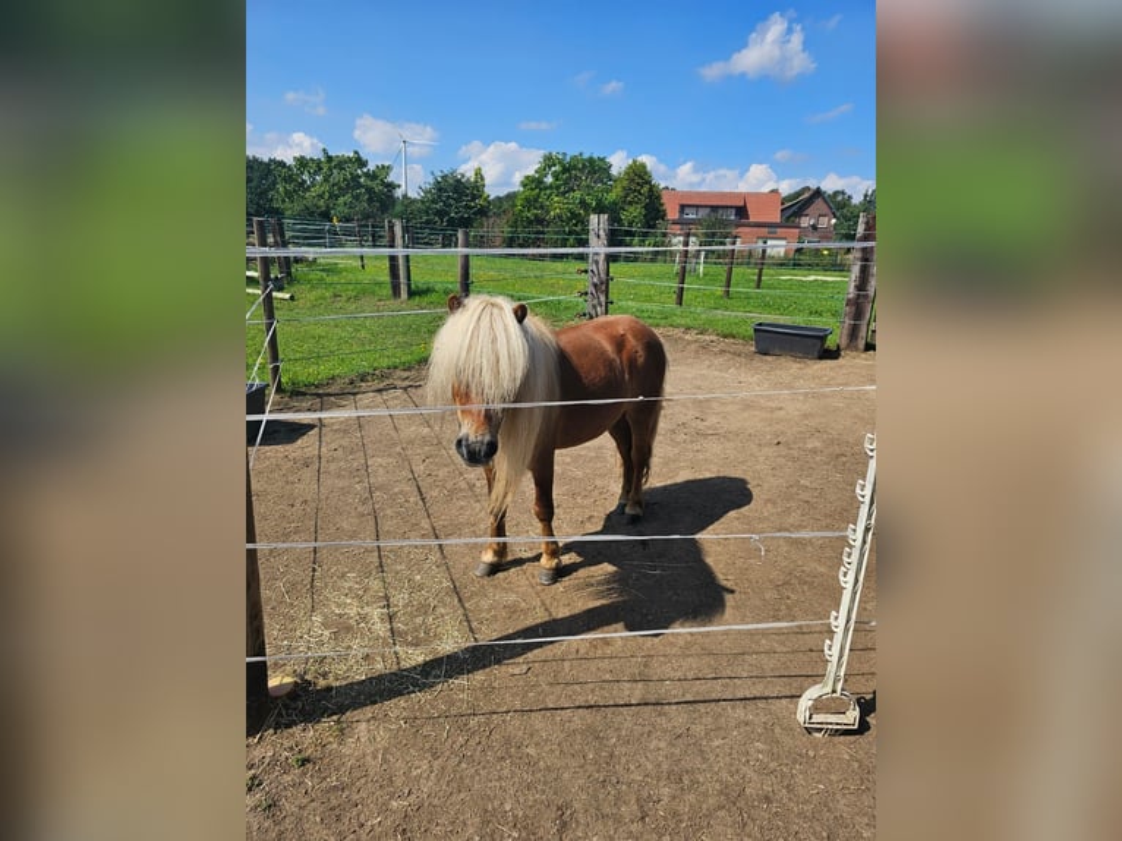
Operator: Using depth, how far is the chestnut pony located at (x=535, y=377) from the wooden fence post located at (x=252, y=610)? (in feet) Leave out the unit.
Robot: 3.9
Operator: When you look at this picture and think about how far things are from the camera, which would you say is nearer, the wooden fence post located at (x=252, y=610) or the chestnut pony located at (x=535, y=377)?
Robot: wooden fence post
